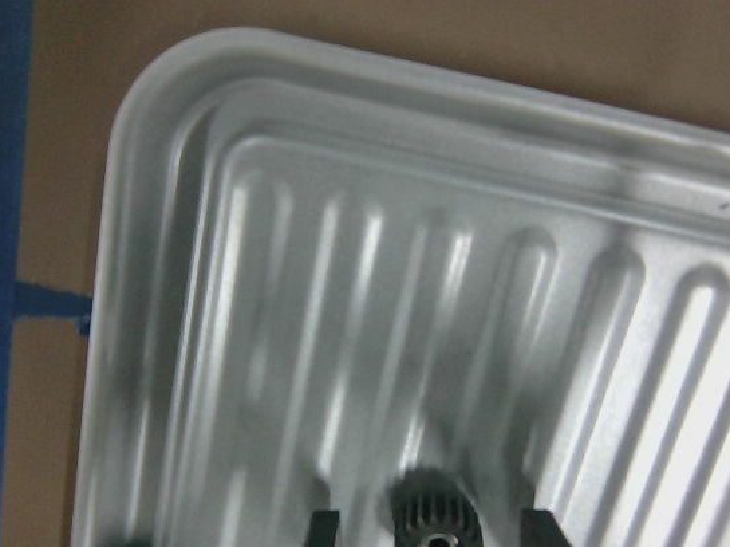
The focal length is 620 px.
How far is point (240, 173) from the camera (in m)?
0.136
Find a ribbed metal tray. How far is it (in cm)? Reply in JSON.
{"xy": [377, 267], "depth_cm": 14.1}
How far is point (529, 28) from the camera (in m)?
0.129
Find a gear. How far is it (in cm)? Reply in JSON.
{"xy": [437, 523], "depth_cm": 14.3}
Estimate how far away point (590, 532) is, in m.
0.157
